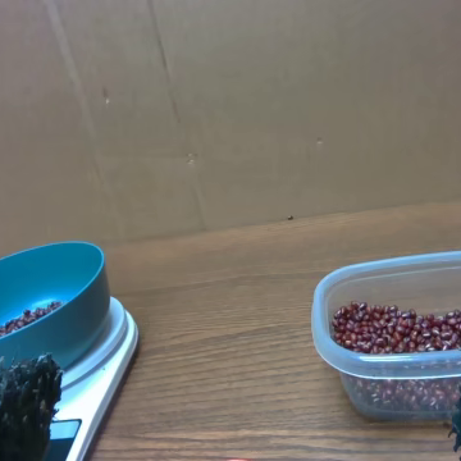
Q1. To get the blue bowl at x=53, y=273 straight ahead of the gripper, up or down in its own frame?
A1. down

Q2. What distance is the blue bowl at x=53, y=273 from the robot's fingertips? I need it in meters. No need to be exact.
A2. 0.41

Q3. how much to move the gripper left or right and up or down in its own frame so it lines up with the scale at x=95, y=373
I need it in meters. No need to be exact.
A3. 0.15 left and 0.19 down

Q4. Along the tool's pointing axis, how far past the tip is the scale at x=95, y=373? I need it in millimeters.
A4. 203

